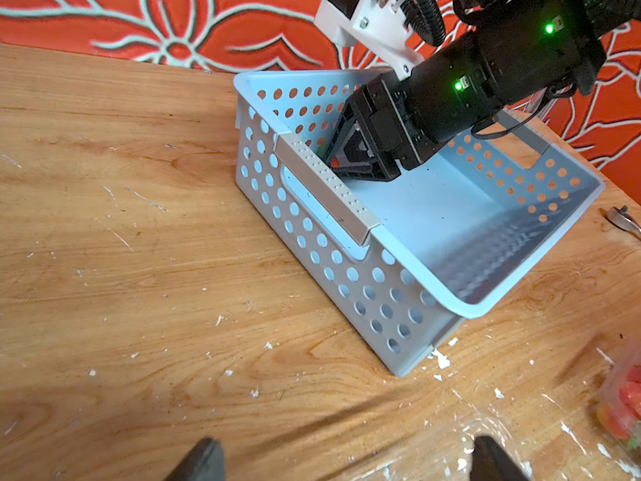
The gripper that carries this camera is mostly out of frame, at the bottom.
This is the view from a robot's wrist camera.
Q: Quick check: fingertips to the blue basket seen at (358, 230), along the approach axis, how far in centimetres?
A: 12.1 cm
Q: How far across, left or right, is the blue basket from the jaws in centimetres?
A: right 0.6 cm
Q: Along the gripper frame's vertical axis, how far is the blue basket from where the gripper points in centimetres?
A: up 0.3 cm
